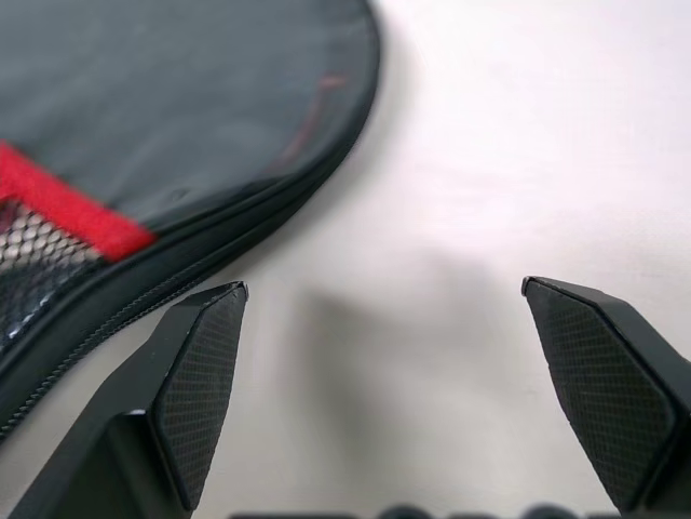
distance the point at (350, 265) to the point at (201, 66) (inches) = 3.8
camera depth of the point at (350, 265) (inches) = 5.3
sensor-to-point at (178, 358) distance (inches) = 2.6
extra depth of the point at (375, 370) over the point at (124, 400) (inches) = 2.4
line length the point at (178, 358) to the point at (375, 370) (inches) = 2.6
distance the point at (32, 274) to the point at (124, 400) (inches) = 2.4
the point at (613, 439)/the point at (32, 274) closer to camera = point at (613, 439)
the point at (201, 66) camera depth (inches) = 6.3
